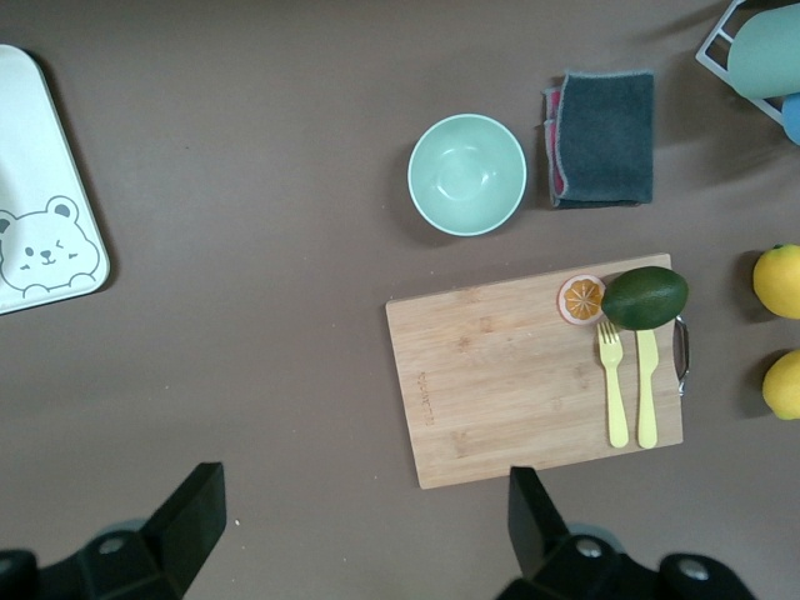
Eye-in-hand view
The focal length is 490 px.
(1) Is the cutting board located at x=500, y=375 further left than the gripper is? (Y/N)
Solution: N
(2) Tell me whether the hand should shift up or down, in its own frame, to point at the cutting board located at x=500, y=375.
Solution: down
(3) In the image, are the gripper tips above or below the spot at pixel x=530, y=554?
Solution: above
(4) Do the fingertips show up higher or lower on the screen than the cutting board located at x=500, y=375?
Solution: lower
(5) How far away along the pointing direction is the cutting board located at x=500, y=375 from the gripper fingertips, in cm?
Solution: 39.7 centimetres
